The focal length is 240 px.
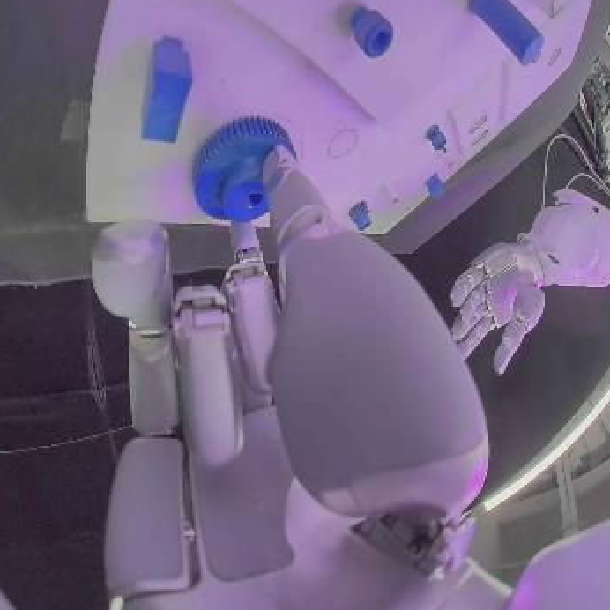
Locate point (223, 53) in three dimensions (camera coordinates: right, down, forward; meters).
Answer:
(-0.032, -0.075, 0.066)

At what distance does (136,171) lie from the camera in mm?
91

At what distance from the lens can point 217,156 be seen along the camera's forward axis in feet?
0.32

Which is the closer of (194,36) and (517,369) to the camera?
(194,36)

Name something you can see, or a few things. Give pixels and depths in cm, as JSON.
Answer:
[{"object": "round blue gear", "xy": [240, 166], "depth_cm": 10.8}]

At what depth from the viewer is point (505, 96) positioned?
0.482 feet

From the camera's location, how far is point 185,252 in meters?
0.18

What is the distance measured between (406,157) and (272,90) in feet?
0.51

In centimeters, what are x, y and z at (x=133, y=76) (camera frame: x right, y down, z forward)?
(-6.4, -6.3, 5.6)

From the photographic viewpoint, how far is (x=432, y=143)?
0.557 feet

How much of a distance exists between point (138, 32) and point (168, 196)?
0.255ft

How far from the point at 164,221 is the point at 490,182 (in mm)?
671

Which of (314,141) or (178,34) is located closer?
(178,34)

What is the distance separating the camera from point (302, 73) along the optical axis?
0.285 feet

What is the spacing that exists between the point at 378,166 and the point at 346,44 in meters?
0.13

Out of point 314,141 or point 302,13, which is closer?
point 302,13

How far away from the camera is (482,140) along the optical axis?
0.21 metres

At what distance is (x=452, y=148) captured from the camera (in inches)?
8.34
